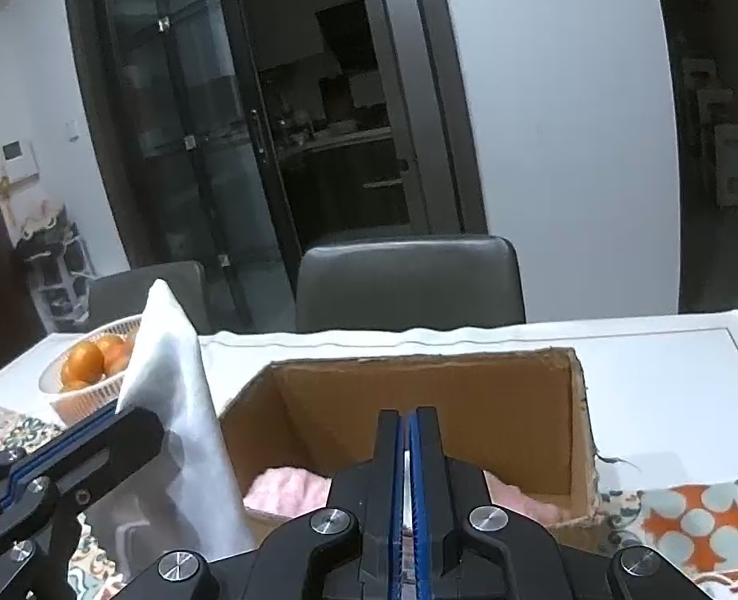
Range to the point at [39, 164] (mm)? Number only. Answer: 2012
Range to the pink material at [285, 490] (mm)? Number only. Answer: 299
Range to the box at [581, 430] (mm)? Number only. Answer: 242
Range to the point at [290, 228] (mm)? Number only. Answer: 1785
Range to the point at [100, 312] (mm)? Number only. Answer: 970
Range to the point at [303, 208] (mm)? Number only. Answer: 3543
